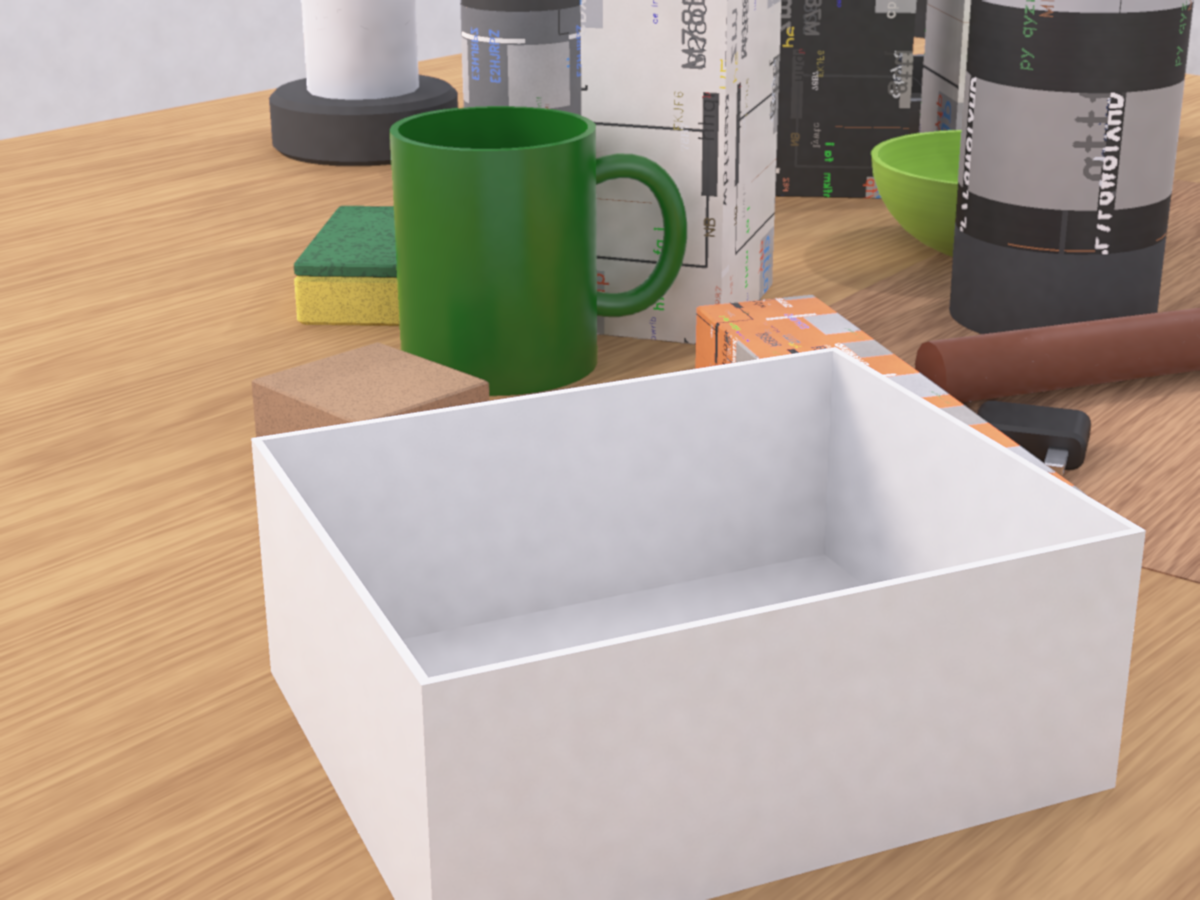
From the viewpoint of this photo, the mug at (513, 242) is 27 inches away.
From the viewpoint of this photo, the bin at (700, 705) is 15 inches away.
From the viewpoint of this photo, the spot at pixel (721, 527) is 22 inches away.
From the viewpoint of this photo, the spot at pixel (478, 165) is 27 inches away.
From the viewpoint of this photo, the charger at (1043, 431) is 25 inches away.
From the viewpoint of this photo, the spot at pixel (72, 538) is 23 inches away.
